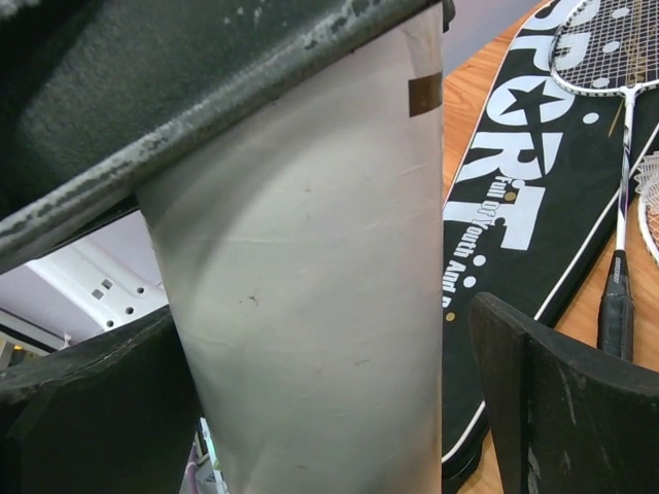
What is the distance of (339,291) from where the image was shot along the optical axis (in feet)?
0.26

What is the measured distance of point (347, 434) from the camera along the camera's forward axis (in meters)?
0.09

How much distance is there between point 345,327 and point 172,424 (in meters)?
0.06

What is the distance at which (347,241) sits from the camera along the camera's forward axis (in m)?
0.07

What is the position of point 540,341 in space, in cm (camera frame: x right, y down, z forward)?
(4.5, 2.0, 9.1)

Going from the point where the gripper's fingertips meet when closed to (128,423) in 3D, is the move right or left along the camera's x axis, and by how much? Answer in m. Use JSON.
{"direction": "left", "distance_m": 0.047}

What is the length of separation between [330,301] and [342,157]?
2.6cm

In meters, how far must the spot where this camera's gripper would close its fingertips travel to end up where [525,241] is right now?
0.32

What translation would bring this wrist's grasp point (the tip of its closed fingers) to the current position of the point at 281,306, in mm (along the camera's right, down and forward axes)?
(-14, -7, -71)

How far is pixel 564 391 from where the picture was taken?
7.4cm

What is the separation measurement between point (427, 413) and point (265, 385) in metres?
0.04

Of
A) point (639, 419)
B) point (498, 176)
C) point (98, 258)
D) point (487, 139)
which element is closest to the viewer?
point (639, 419)

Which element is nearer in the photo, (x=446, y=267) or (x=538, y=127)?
(x=446, y=267)

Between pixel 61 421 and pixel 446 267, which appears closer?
pixel 61 421

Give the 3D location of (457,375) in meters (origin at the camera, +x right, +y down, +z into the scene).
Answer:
(0.107, 0.107, 0.360)

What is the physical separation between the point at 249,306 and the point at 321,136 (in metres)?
0.03

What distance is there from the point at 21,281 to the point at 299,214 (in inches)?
26.38

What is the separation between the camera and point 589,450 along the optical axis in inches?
2.59

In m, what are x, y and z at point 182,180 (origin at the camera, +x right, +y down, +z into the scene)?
(-0.021, -0.010, 0.067)

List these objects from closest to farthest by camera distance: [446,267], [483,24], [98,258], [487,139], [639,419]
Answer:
1. [639,419]
2. [98,258]
3. [446,267]
4. [487,139]
5. [483,24]

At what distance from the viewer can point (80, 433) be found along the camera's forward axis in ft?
0.26

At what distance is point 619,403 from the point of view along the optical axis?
58 millimetres

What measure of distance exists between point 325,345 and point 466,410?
0.30m

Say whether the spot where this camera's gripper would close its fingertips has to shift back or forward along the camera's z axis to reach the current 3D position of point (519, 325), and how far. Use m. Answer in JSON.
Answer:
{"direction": "back", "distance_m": 0.049}

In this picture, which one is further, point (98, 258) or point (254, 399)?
point (98, 258)

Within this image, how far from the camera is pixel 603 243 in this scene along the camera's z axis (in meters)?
0.38

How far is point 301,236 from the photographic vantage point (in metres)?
0.07
